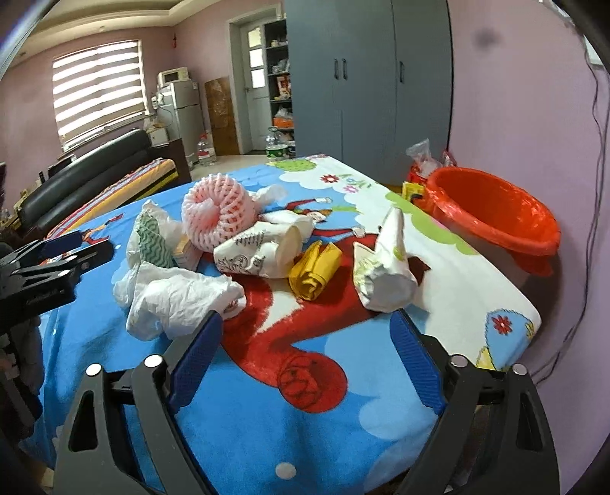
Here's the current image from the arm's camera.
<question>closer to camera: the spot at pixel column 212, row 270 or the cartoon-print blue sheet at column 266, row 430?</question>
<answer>In the comparison between the spot at pixel column 212, row 270 and the cartoon-print blue sheet at column 266, row 430, the closer to the camera is the cartoon-print blue sheet at column 266, row 430.</answer>
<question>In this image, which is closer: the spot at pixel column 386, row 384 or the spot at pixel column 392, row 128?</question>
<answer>Of the spot at pixel column 386, row 384 and the spot at pixel column 392, row 128, nearest the camera position is the spot at pixel column 386, row 384.</answer>
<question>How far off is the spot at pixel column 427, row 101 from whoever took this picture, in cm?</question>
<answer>From where the picture was taken, the spot at pixel column 427, row 101 is about 123.4 centimeters away.</answer>
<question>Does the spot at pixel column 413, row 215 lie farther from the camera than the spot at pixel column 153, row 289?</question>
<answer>yep</answer>
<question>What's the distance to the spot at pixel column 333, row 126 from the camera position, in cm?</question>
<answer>Measured from the camera, the spot at pixel column 333, row 126 is 161.9 centimeters away.</answer>
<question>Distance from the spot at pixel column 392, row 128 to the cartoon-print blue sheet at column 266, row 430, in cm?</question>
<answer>The distance from the cartoon-print blue sheet at column 266, row 430 to the spot at pixel column 392, row 128 is 180.3 centimeters.</answer>
